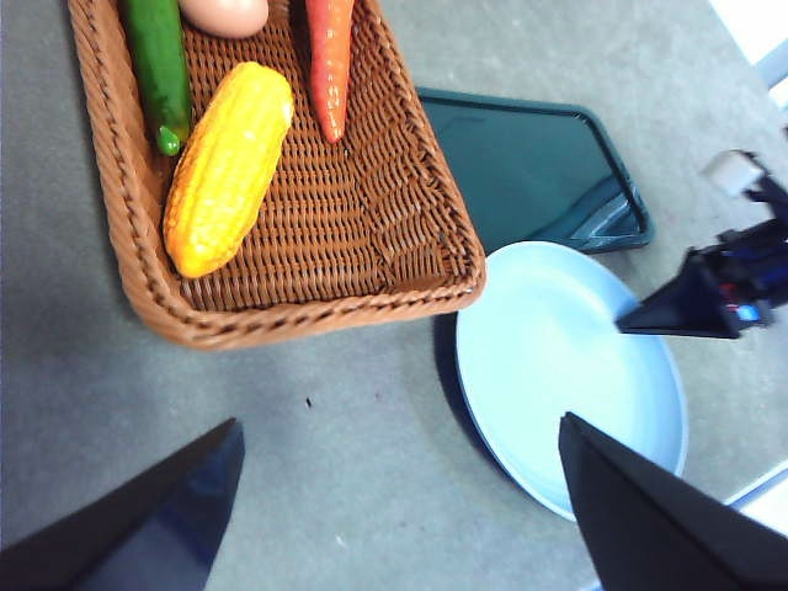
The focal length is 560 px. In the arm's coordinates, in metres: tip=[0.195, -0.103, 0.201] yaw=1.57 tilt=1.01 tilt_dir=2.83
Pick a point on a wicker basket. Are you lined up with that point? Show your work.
Wicker basket: pixel (308, 320)
Going straight down, the gripper lands at: (233, 556)
Error right in the picture ≈ 0.004 m
Error up in the picture ≈ 0.090 m
Picture right, in the arm's axes = (cos(yaw), sin(yaw)) = (cos(1.57), sin(1.57)) = (0.001, 1.000)
Picture up, in the arm's axes = (-sin(yaw), cos(yaw)) = (-1.000, 0.001)
Move = error right × picture right + error up × picture up = 0.004 × (0.001, 1.000) + 0.090 × (-1.000, 0.001) = (-0.090, 0.004) m
Goal = tip + move = (0.195, -0.103) + (-0.090, 0.004) = (0.105, -0.099) m
Length of the move = √((-0.090)² + 0.004²) = 0.090 m
Lined up (within 0.02 m)? 0.090 ≥ 0.02, so no
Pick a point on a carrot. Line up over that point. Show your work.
Carrot: pixel (330, 62)
Going straight down, the gripper lands at: (233, 556)
Error right in the picture ≈ 0.002 m
Error up in the picture ≈ 0.291 m
Picture right, in the arm's axes = (cos(yaw), sin(yaw)) = (cos(1.57), sin(1.57)) = (0.001, 1.000)
Picture up, in the arm's axes = (-sin(yaw), cos(yaw)) = (-1.000, 0.001)
Move = error right × picture right + error up × picture up = 0.002 × (0.001, 1.000) + 0.291 × (-1.000, 0.001) = (-0.291, 0.002) m
Goal = tip + move = (0.195, -0.103) + (-0.291, 0.002) = (-0.096, -0.101) m
Length of the move = √((-0.291)² + 0.002²) = 0.291 m
Lined up before moving (within 0.02 m)? 0.291 ≥ 0.02, so no
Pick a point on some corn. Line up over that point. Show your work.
Corn: pixel (228, 166)
Going straight down, the gripper lands at: (233, 556)
Error right in the picture ≈ -0.045 m
Error up in the picture ≈ 0.170 m
Picture right, in the arm's axes = (cos(yaw), sin(yaw)) = (cos(1.57), sin(1.57)) = (0.001, 1.000)
Picture up, in the arm's axes = (-sin(yaw), cos(yaw)) = (-1.000, 0.001)
Move = error right × picture right + error up × picture up = -0.045 × (0.001, 1.000) + 0.170 × (-1.000, 0.001) = (-0.170, -0.045) m
Goal = tip + move = (0.195, -0.103) + (-0.170, -0.045) = (0.025, -0.148) m
Length of the move = √((-0.170)² + (-0.045)²) = 0.176 m
Lined up before moving (within 0.02 m)? 0.176 ≥ 0.02, so no
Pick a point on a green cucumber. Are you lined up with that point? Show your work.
Green cucumber: pixel (158, 62)
Going straight down, the gripper lands at: (233, 556)
Error right in the picture ≈ -0.094 m
Error up in the picture ≈ 0.241 m
Picture right, in the arm's axes = (cos(yaw), sin(yaw)) = (cos(1.57), sin(1.57)) = (0.001, 1.000)
Picture up, in the arm's axes = (-sin(yaw), cos(yaw)) = (-1.000, 0.001)
Move = error right × picture right + error up × picture up = -0.094 × (0.001, 1.000) + 0.241 × (-1.000, 0.001) = (-0.241, -0.094) m
Goal = tip + move = (0.195, -0.103) + (-0.241, -0.094) = (-0.046, -0.197) m
Length of the move = √((-0.241)² + (-0.094)²) = 0.259 m
Lined up (within 0.02 m)? 0.259 ≥ 0.02, so no
